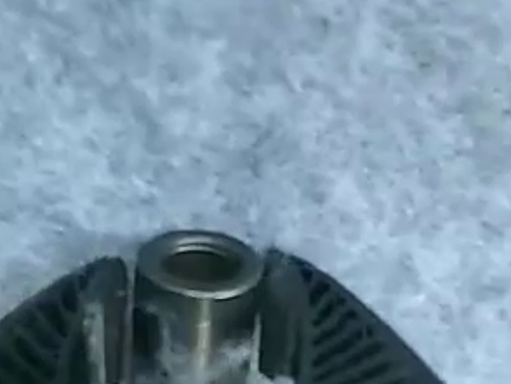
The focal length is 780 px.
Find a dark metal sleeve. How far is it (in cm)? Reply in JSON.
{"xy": [193, 313], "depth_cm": 10.3}
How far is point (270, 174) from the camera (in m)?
0.114
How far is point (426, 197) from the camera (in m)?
0.115
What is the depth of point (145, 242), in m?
0.114
